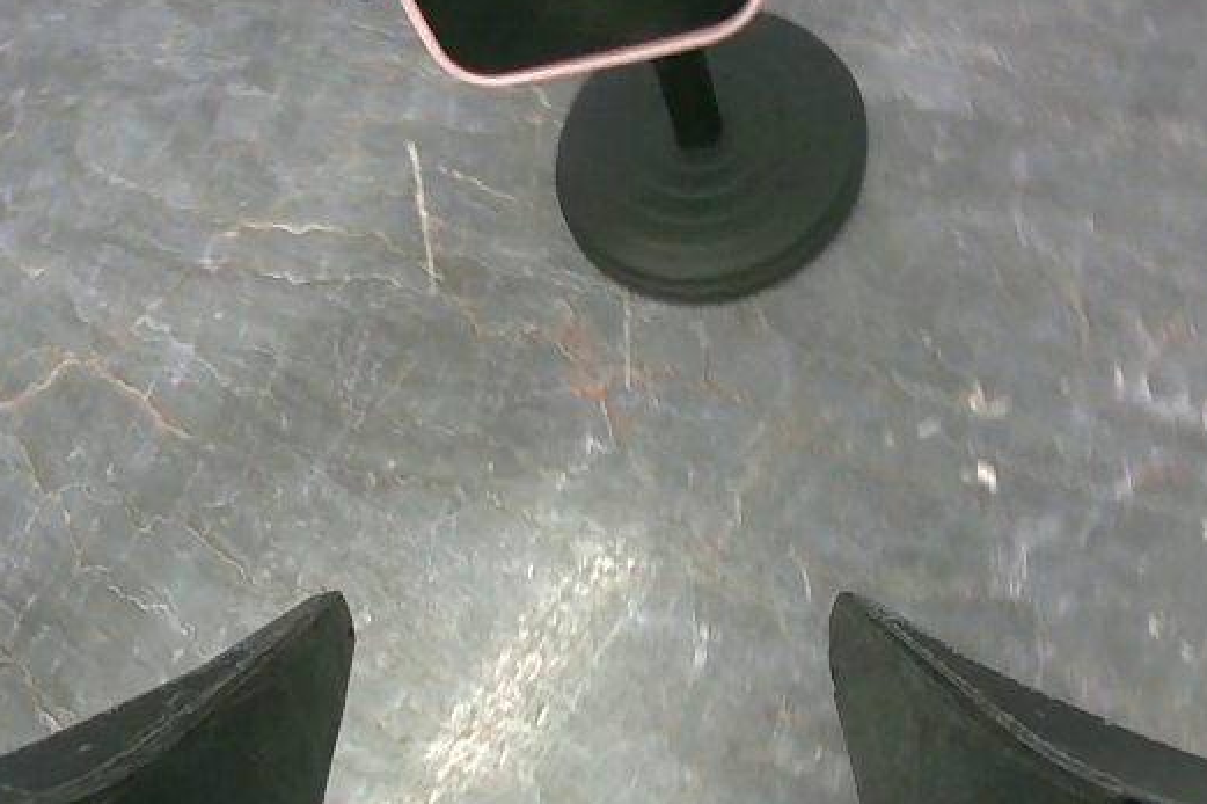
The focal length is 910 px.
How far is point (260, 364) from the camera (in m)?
0.363
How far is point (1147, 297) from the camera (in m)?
0.283
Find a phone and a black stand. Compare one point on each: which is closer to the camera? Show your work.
Phone: pixel (510, 10), depth ≈ 20.4 cm
Black stand: pixel (703, 200), depth ≈ 31.2 cm
Comparison: 20.4 < 31.2
Closer: phone
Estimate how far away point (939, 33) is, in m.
0.320
